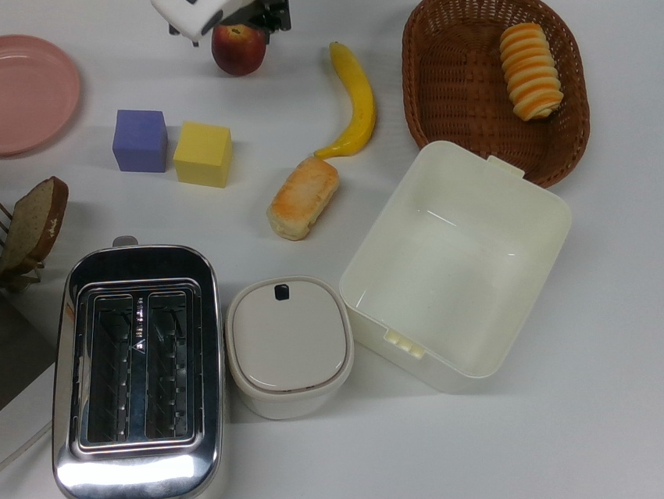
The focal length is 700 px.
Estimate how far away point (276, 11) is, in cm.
83.8
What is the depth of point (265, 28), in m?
0.875
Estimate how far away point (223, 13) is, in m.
0.734
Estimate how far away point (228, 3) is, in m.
0.720
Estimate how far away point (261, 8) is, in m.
0.827
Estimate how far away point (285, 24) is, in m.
0.866
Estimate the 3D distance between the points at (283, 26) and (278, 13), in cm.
3.6
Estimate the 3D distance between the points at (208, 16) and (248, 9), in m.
0.082
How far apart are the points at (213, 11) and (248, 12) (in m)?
0.083
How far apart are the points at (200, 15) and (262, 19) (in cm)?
16.1
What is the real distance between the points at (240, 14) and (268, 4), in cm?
6.0
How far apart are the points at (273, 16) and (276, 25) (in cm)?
1.1
